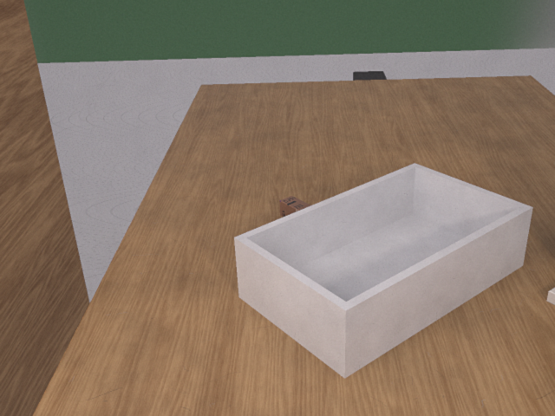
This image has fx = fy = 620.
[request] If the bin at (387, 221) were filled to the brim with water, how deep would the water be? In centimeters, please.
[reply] Around 5.5 centimetres.
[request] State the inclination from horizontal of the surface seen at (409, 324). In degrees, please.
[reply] Around 90°.
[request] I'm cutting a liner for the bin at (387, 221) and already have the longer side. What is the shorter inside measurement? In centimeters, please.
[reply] Around 12.3 centimetres.
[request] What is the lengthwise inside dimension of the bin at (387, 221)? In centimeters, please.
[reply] Around 21.9 centimetres.
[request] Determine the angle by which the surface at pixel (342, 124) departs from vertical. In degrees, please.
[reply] Around 90°.
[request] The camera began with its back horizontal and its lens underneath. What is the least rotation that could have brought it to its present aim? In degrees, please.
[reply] Around 63°.
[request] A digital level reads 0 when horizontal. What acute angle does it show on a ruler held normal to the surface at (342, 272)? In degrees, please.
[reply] Around 90°.
